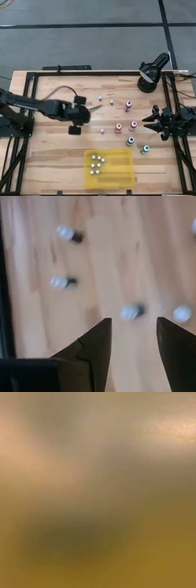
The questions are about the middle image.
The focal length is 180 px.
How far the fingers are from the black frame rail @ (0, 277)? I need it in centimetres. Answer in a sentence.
Distance is 38.8 cm.

